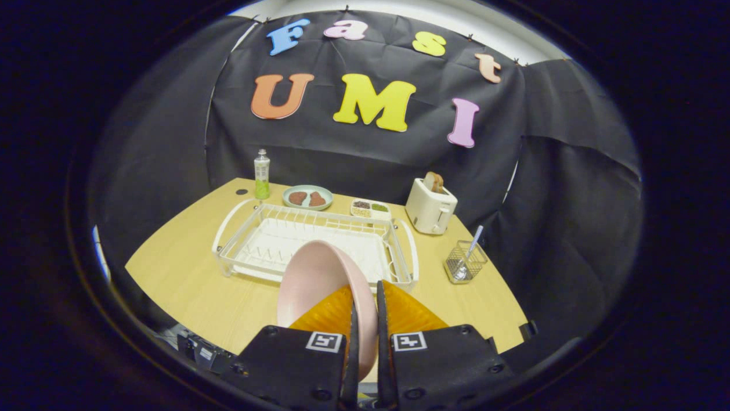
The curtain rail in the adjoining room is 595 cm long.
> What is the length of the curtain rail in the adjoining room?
595 cm
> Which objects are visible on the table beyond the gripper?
A bottle, a plate, a small divided dish, a toaster, a dish rack and a wire basket
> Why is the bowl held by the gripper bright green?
The bowl held by the gripper is not green; it is pale pink.
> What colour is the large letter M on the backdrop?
Yellow
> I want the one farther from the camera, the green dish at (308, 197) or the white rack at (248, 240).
green dish
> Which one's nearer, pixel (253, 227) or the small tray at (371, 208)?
pixel (253, 227)
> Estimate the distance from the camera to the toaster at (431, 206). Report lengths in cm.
60.1
